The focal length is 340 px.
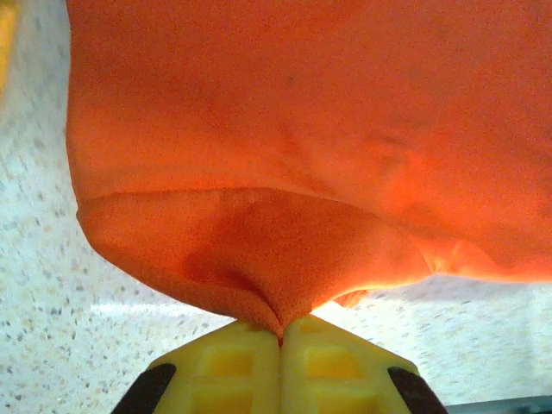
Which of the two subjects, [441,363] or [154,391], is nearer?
[154,391]

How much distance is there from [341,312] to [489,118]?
183 mm

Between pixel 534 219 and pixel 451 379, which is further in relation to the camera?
pixel 451 379

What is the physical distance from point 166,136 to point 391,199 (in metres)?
0.15

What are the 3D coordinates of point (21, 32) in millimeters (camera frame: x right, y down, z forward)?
(-126, -87, 165)

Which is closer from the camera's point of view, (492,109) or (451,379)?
(492,109)

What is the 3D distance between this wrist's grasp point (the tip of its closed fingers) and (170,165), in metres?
0.11

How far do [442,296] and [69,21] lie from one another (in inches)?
12.24

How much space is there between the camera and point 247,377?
0.06 metres

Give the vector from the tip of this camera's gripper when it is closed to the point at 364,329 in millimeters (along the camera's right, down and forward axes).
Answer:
(67, 61, 164)

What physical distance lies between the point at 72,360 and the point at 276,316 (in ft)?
0.57

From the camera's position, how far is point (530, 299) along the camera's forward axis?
31.0 cm

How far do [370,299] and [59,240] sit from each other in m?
0.21

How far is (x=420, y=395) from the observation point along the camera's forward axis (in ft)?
0.18

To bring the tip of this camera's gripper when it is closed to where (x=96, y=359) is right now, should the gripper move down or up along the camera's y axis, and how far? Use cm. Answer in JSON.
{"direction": "down", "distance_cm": 5.7}

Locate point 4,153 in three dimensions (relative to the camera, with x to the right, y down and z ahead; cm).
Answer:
(-13.9, -2.7, 17.0)

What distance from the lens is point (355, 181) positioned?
217mm

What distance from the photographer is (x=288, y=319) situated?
83 mm

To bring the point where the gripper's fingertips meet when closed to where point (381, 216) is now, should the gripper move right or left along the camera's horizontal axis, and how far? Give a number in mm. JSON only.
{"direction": "right", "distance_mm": 69}

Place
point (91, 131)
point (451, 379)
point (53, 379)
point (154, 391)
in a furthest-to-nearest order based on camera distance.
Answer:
point (451, 379) > point (53, 379) > point (91, 131) > point (154, 391)

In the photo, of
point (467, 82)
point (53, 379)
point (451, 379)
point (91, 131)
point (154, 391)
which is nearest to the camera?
point (154, 391)

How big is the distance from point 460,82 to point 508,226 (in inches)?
4.69

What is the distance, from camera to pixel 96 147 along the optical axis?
0.544 ft

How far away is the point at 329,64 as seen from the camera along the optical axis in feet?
0.67

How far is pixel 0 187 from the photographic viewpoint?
0.17 metres

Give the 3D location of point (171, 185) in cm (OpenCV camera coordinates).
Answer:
(-5.3, -1.0, 17.0)

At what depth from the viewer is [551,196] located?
270 mm
